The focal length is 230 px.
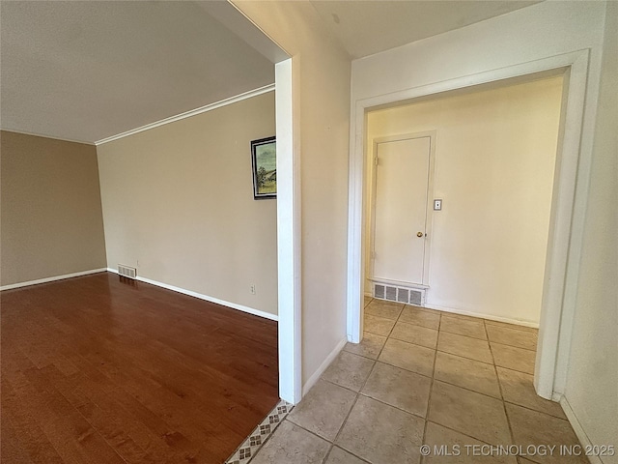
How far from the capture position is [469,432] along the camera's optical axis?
4.46 feet

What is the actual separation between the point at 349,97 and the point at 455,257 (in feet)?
7.28

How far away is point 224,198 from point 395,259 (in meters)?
2.42

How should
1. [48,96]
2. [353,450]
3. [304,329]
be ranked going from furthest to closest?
[48,96] > [304,329] > [353,450]

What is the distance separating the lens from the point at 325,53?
169cm

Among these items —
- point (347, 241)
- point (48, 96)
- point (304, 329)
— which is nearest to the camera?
point (304, 329)

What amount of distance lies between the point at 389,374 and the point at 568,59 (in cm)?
237

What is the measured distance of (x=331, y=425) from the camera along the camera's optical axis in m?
1.42

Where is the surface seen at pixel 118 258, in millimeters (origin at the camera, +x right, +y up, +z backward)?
(-3867, -538, -4734)

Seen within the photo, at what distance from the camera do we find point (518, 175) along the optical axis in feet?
8.11

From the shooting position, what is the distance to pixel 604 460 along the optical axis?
111 cm

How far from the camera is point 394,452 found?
1.25 m

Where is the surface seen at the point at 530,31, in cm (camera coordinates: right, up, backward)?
(139, 125, -146)

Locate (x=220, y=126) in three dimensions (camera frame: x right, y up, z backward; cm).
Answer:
(-111, 133, -294)

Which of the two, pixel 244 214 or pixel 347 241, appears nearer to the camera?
pixel 347 241

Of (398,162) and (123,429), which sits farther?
(398,162)

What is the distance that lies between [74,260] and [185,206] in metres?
3.13

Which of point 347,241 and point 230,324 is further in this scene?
point 230,324

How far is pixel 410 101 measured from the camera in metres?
1.91

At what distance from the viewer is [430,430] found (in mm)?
1376

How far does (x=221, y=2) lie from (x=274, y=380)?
88.9 inches

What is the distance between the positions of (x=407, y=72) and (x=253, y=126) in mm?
1637

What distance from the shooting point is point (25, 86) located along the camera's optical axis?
242 cm
